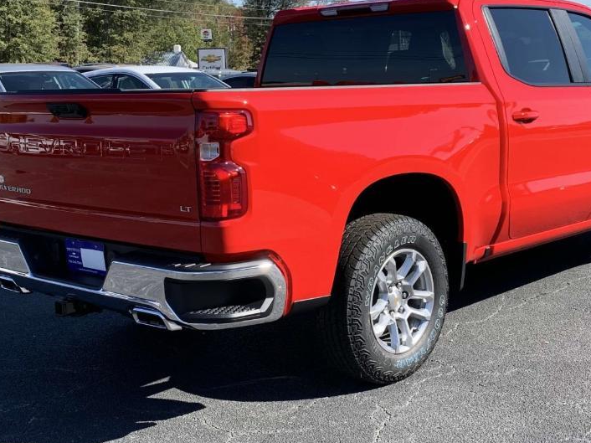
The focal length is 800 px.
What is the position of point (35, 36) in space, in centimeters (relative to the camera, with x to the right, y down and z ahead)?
(-1411, -1007, 4398)

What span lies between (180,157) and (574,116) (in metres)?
2.68

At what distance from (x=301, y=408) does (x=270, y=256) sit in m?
0.85

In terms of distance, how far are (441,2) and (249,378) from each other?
232cm

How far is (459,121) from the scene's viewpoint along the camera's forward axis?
13.4 feet

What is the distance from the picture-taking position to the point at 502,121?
4317 mm

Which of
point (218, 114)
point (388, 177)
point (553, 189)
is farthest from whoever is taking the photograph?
point (553, 189)

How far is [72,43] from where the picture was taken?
47.7m

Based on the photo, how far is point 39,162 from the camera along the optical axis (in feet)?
12.9

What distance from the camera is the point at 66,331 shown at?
5062 millimetres

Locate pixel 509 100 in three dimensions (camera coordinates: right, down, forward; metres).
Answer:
(1.19, -0.67, 4.38)

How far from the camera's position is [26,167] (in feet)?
13.3

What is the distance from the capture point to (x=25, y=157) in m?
4.04

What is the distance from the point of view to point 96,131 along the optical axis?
3589 millimetres

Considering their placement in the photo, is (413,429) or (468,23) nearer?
(413,429)

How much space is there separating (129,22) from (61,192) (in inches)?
1941

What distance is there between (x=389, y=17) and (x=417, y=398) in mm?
2230

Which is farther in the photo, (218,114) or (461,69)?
(461,69)

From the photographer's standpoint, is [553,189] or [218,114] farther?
[553,189]

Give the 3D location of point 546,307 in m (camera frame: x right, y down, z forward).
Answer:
(1.60, 0.55, 5.05)

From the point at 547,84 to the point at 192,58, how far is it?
5700 centimetres

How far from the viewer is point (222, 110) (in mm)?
3164

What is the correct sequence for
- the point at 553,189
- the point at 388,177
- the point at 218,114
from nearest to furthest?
the point at 218,114 → the point at 388,177 → the point at 553,189
